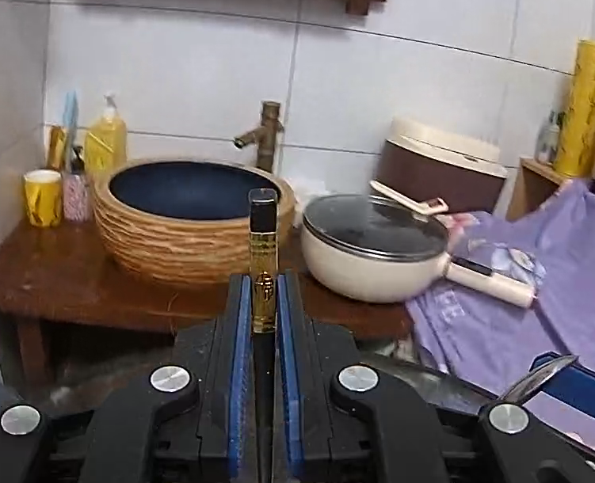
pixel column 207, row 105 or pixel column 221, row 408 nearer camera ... pixel column 221, row 408
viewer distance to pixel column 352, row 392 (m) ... 0.083
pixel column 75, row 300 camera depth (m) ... 0.752
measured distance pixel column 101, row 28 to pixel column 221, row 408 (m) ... 1.117
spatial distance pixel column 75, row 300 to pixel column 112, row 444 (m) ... 0.769
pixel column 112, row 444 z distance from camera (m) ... 0.066
